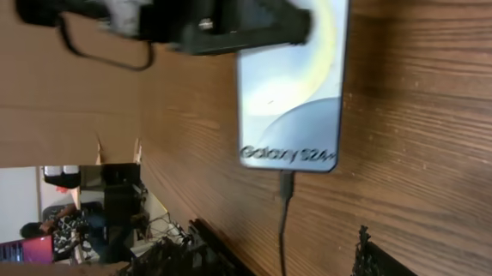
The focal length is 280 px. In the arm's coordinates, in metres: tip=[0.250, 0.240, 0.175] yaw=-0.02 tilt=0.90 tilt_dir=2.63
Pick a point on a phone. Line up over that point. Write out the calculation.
Phone: pixel (304, 120)
Going straight down, the gripper lands at: (447, 189)
Error right in the picture ~ -0.040 m
Error up in the picture ~ 0.050 m
Picture right, in the arm's axes = (cos(yaw), sin(yaw)) = (cos(-0.02), sin(-0.02)) = (1.000, -0.020)
Picture up, in the arm's axes = (-sin(yaw), cos(yaw)) = (0.020, 1.000)
Move = error right * picture right + error up * picture up = -0.040 * (1.000, -0.020) + 0.050 * (0.020, 1.000) = (-0.039, 0.051) m
Goal = tip + move = (0.250, 0.240) + (-0.039, 0.051) = (0.211, 0.291) m
Length of the move = sqrt((-0.039)**2 + 0.051**2) = 0.064 m
Lined up before moving (within 0.02 m)? 0.064 >= 0.02, so no
